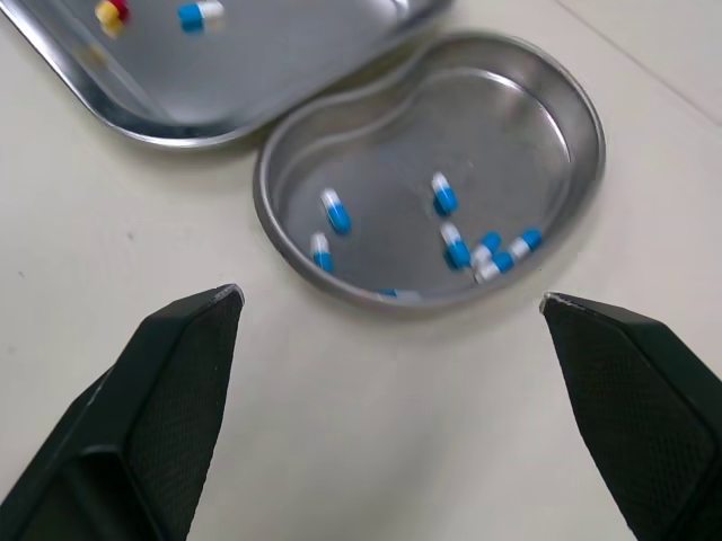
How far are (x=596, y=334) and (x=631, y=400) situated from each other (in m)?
0.014

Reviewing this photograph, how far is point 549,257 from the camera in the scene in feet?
0.675

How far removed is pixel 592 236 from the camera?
8.51 inches

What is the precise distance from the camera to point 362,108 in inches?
8.33

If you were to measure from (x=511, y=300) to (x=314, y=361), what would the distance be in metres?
0.091

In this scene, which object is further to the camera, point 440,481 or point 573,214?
point 573,214

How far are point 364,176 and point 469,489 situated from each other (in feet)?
0.459

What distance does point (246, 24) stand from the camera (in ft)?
0.798

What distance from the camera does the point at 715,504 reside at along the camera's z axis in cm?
5.6

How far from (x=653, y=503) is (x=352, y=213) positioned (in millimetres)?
156

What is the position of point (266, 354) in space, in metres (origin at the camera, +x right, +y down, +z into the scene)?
(-0.036, 0.031, 0.168)

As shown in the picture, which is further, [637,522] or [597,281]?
[597,281]

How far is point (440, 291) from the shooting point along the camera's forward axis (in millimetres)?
189

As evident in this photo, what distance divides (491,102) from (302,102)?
0.353 ft

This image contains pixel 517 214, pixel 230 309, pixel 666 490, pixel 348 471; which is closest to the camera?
pixel 666 490

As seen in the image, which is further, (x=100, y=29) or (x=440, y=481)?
(x=100, y=29)

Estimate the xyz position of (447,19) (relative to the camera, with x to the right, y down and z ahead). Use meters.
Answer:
(0.052, -0.153, 0.259)

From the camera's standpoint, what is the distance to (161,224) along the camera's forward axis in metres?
0.186

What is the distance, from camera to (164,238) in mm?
184

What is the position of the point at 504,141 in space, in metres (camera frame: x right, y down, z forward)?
(0.078, -0.072, 0.234)

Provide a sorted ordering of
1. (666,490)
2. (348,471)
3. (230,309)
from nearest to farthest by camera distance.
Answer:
(666,490)
(230,309)
(348,471)

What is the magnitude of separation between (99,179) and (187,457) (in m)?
0.165

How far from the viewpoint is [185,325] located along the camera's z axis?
0.071 m
